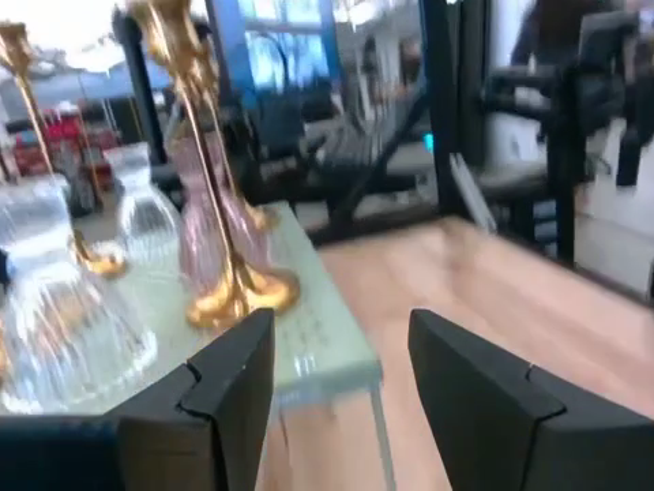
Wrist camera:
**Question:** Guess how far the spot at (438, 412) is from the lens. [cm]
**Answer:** 9.0 cm

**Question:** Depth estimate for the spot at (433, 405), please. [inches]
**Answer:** 3.6 in

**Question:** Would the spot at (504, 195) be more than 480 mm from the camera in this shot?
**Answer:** yes

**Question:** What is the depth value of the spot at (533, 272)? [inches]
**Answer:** 20.6 in

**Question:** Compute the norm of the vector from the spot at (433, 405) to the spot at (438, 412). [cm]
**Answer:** 0.2 cm

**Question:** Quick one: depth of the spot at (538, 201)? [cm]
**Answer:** 77.2 cm

